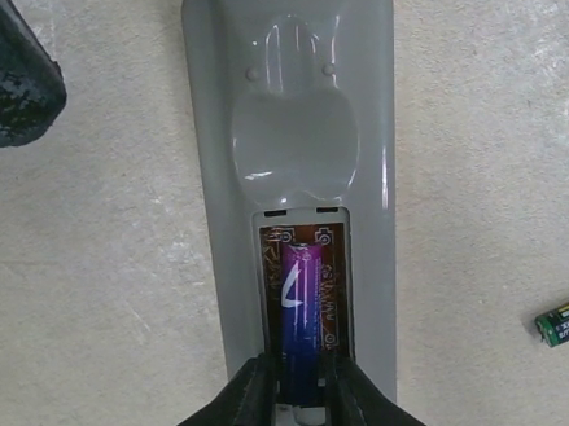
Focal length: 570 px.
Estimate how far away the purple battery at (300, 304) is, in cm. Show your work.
Physical span ≈ 4.2 cm
Edges: (299, 404), (301, 244)
Span in the image = sqrt((301 - 299)^2 + (404 - 244)^2) = 160 px
Distance from the camera = focal length * physical span / span in the image = 570 * 4.2 / 160 = 15.0 cm
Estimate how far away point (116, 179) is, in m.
0.156
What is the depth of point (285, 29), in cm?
12.4
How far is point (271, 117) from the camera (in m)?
0.128
